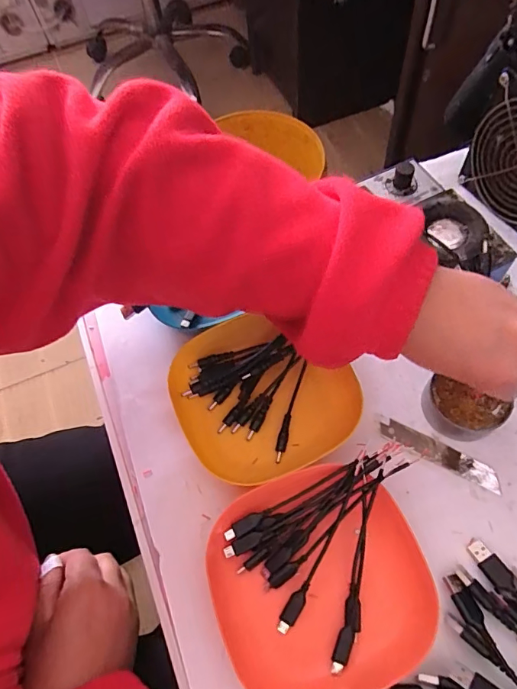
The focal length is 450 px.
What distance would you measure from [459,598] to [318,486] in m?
0.12

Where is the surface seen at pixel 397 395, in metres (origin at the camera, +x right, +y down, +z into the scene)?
(0.118, 0.046, 0.371)

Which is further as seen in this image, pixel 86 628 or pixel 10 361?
pixel 10 361

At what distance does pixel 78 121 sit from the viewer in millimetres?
247

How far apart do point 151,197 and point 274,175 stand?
7.1 cm

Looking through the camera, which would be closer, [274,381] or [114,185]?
[114,185]

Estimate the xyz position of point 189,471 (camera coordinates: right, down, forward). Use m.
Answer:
(-0.054, 0.104, 0.353)

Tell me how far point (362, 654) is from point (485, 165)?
0.45m

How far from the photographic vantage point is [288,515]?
0.32 metres

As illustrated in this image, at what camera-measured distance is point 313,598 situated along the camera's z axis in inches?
11.92

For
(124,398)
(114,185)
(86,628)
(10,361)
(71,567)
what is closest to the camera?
(114,185)

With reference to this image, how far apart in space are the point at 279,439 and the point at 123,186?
0.695ft

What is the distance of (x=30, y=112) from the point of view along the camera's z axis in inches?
9.30

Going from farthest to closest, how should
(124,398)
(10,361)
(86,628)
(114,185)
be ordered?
(10,361) > (124,398) > (86,628) > (114,185)

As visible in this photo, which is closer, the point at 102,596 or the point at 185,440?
the point at 102,596

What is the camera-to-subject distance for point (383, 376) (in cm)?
37.4

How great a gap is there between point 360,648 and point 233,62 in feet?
5.43

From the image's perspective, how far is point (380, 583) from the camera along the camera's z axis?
29.6 centimetres

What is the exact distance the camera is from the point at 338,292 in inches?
10.01

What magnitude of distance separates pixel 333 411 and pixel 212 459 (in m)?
0.11

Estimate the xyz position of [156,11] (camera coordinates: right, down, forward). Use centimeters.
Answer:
(-31.3, -103.0, 150.9)

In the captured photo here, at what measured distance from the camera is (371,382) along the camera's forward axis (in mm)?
371

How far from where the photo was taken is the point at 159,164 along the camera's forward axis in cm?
24.2
